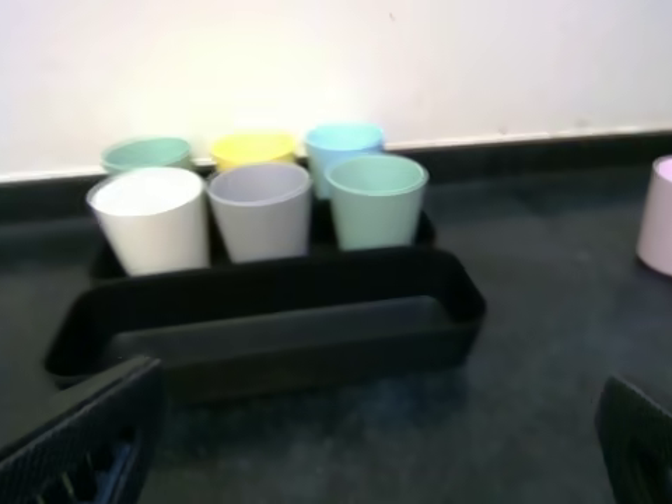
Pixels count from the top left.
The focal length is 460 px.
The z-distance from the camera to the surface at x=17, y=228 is 50.3 centimetres.
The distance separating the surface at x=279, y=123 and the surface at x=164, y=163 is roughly 12.8 centimetres.
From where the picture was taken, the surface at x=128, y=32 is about 43.4 centimetres away.
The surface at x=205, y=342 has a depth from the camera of 33.1 centimetres.
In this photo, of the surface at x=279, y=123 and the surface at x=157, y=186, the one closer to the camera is the surface at x=157, y=186.
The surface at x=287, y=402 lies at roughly 28.8 centimetres from the camera.
